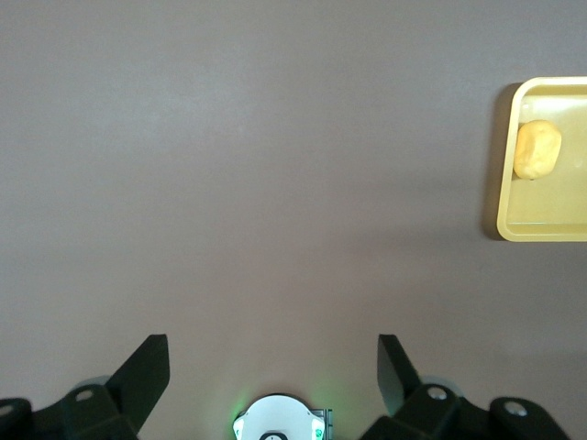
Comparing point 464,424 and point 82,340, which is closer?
point 464,424

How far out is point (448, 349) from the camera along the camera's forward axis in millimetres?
674

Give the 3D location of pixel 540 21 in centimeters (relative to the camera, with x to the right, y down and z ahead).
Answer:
(37.7, -31.3, 54.5)

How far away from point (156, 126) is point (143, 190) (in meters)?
0.11

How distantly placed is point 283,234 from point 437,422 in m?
0.55

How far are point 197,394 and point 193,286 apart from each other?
0.783 feet

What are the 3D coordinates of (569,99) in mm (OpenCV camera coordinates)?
(441, -201, 570)

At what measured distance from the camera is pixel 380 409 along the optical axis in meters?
0.71

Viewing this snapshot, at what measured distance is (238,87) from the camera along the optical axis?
584 mm

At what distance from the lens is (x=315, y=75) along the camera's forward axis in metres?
0.57

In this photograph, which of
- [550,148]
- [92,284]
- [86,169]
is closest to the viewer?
[550,148]

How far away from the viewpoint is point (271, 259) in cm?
64.9

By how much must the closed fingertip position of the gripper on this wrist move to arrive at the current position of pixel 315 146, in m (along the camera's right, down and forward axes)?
(0.042, -0.193, 0.436)

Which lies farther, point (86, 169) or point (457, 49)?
point (86, 169)

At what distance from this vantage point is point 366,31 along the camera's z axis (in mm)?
557

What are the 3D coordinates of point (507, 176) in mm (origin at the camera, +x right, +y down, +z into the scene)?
(349, -78, 582)

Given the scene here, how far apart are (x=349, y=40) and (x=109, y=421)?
59.8cm

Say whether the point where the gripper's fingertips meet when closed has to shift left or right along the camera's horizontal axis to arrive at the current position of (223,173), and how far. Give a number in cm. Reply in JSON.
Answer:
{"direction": "left", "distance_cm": 11.6}

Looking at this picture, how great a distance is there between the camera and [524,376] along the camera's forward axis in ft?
2.23

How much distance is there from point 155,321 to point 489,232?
2.106ft

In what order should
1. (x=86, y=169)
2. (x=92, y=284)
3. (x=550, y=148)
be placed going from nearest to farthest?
(x=550, y=148), (x=86, y=169), (x=92, y=284)

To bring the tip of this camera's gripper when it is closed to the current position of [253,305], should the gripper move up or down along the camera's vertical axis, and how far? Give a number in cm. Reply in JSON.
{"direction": "down", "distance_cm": 9.2}

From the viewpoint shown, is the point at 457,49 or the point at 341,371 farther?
the point at 341,371

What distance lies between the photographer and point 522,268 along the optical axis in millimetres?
633

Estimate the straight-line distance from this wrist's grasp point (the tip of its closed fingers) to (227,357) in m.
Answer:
0.59

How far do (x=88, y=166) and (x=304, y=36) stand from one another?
43.4 cm

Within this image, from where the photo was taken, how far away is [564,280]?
63.5 centimetres
